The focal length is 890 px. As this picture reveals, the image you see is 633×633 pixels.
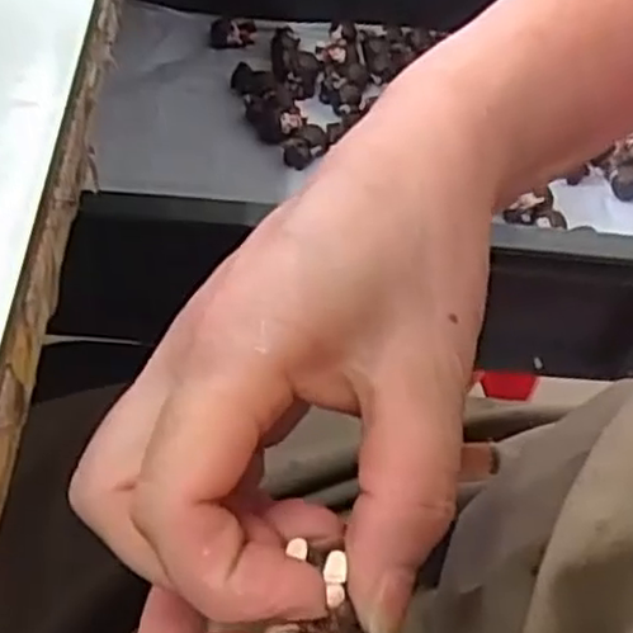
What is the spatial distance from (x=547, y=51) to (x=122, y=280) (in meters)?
0.328

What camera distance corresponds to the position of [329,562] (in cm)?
19.4

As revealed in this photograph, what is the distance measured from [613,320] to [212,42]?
43.2 cm

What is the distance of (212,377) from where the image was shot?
0.184 m

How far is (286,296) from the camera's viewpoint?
0.189 meters

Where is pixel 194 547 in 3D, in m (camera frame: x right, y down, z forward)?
(-0.025, 0.046, 0.177)

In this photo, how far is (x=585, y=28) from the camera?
0.242 metres

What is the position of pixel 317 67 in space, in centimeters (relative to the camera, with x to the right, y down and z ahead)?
(0.0, -20.5, 74.1)

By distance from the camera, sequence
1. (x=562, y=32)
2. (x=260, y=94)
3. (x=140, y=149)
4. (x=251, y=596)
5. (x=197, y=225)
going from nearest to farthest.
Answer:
1. (x=251, y=596)
2. (x=562, y=32)
3. (x=197, y=225)
4. (x=140, y=149)
5. (x=260, y=94)

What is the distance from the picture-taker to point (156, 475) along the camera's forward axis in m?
0.179

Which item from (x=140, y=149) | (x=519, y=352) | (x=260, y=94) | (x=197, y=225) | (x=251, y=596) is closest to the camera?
(x=251, y=596)

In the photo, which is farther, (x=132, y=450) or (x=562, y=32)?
(x=562, y=32)

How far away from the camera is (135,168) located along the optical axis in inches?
25.41

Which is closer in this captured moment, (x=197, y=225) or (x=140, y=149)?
(x=197, y=225)

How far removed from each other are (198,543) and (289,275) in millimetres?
59

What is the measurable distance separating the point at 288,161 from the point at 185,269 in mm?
210

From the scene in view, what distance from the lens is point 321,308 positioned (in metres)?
0.190

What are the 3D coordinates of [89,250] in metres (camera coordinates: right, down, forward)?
(-0.127, -0.037, 0.487)

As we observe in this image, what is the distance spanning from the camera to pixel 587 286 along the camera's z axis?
51.9cm

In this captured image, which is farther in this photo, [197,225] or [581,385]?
[581,385]

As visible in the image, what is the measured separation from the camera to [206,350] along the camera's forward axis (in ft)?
0.614

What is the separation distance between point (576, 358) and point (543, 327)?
44 mm

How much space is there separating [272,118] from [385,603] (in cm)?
54.8
